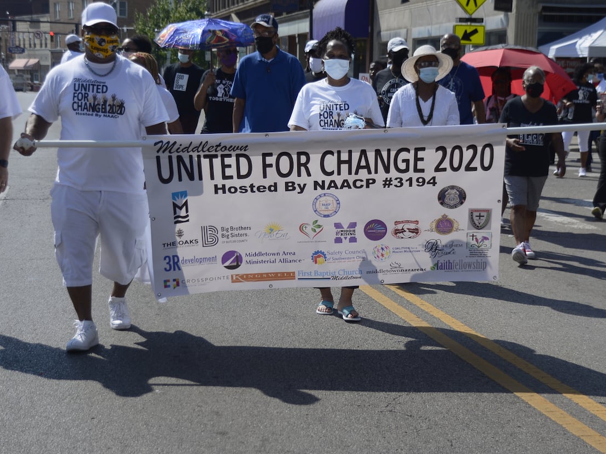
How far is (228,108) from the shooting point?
32.3ft

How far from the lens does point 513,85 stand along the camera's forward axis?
16.7 metres

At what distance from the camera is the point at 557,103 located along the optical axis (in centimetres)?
1605

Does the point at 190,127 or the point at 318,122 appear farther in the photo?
the point at 190,127

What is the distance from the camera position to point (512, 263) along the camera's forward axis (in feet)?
29.3

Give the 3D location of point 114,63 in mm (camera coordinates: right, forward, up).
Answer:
(-1160, 5598, 1008)

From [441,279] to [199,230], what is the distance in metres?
1.60

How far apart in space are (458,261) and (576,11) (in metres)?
23.1

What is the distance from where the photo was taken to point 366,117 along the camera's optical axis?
6573 mm

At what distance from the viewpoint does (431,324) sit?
6.50 metres

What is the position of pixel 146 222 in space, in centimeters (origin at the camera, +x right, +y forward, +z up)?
(-102, 588, 3)

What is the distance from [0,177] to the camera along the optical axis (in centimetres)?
568

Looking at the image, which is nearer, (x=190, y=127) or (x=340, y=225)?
(x=340, y=225)

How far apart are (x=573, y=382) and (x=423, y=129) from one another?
179 centimetres

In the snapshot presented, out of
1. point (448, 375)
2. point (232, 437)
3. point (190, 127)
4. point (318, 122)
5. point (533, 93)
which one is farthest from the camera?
point (190, 127)

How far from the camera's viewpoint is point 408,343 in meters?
6.01

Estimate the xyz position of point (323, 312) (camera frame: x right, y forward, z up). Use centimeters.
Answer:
(16, 672, -64)

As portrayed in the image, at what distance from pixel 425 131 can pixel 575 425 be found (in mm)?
2062

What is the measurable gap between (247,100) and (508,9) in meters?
20.2

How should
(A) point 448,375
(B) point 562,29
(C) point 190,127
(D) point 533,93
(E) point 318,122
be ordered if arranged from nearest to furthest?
(A) point 448,375 < (E) point 318,122 < (D) point 533,93 < (C) point 190,127 < (B) point 562,29

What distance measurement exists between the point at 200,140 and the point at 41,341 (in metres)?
1.73

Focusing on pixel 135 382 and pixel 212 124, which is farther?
pixel 212 124

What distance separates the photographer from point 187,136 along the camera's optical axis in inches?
219
